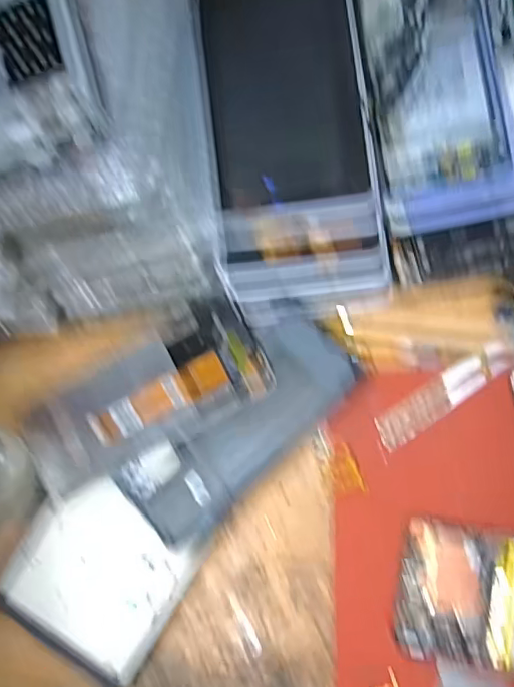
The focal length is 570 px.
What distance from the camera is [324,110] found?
13.77 inches

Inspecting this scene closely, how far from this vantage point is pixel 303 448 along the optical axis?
34.2 centimetres

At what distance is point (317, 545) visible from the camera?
12.99 inches

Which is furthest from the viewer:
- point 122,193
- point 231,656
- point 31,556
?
point 31,556

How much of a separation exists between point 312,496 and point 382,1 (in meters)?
0.30

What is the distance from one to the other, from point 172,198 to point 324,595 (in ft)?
0.78

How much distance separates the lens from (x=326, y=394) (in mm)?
340

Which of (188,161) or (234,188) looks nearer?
(188,161)

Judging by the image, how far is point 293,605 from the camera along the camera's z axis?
32.1 centimetres

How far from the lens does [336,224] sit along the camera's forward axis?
342 mm

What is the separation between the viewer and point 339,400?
33.9cm

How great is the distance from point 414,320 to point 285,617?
0.20 meters

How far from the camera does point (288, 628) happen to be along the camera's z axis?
0.32 metres

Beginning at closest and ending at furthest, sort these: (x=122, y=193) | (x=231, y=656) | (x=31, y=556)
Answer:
1. (x=122, y=193)
2. (x=231, y=656)
3. (x=31, y=556)

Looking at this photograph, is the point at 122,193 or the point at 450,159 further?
the point at 450,159

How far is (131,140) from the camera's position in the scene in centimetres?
27.2

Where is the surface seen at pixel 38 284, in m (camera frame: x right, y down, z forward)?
(-0.126, -0.033, 0.344)

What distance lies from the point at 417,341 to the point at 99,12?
0.787 ft

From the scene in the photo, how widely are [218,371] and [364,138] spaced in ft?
0.52

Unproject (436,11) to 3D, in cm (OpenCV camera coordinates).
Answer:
(10.7, -19.5, 35.8)

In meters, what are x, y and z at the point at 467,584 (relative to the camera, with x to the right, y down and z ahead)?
(0.117, 0.133, 0.297)

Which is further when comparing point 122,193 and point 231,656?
point 231,656

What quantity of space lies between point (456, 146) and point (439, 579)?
244mm
